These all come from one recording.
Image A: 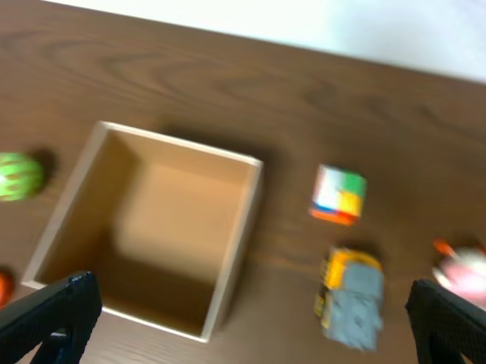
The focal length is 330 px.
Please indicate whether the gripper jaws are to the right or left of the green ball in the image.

right

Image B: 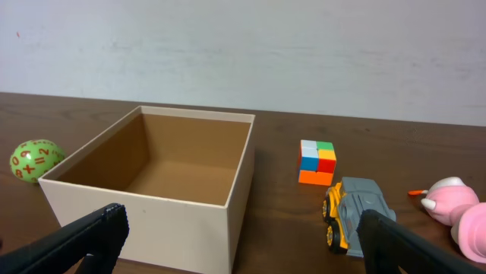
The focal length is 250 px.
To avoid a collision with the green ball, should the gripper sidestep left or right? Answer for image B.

right

